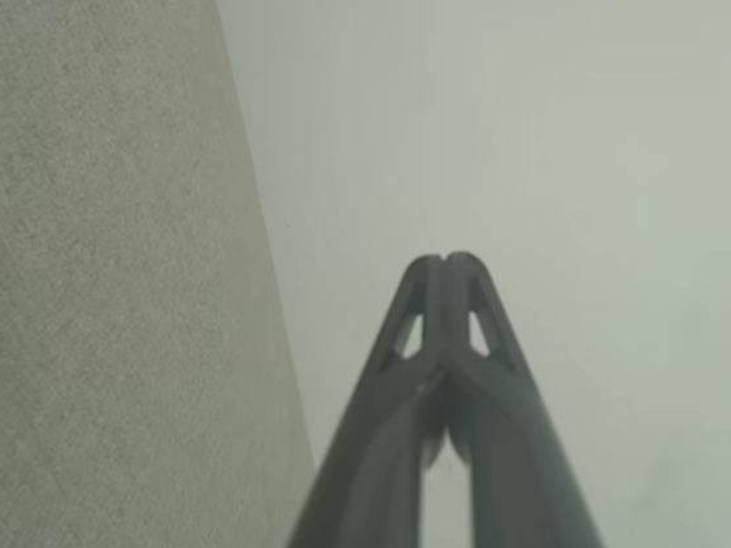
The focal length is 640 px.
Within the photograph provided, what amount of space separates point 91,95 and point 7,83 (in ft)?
0.13

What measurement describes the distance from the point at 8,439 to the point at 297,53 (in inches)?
17.63

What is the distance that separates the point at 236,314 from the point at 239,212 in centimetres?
5.8

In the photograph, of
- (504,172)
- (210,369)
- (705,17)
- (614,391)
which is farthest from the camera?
(614,391)

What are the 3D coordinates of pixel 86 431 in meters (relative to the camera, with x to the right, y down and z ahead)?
(-0.097, 0.055, 0.242)

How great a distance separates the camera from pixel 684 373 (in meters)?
0.75

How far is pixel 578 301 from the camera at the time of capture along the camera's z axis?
70.6cm

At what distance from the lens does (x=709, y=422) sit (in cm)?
78.8

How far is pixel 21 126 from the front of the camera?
203 mm

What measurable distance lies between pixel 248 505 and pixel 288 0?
40.3 cm

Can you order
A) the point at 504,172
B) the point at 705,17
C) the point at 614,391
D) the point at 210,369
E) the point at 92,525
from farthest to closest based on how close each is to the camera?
1. the point at 614,391
2. the point at 504,172
3. the point at 705,17
4. the point at 210,369
5. the point at 92,525

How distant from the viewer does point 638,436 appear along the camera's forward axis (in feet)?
2.72

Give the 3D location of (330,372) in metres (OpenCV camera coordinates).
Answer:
(-0.043, 0.122, 0.827)

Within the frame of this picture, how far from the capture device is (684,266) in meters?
0.66

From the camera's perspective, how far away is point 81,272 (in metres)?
0.23

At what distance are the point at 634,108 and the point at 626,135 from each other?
0.094 ft

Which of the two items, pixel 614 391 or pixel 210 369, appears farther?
pixel 614 391

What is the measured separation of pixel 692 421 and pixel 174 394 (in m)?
0.73

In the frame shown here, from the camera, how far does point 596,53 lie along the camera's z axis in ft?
1.76

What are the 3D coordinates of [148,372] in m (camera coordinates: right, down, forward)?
(-0.088, 0.039, 0.279)

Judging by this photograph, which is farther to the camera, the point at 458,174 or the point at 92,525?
the point at 458,174

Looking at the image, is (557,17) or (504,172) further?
(504,172)

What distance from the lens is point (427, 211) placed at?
661 mm
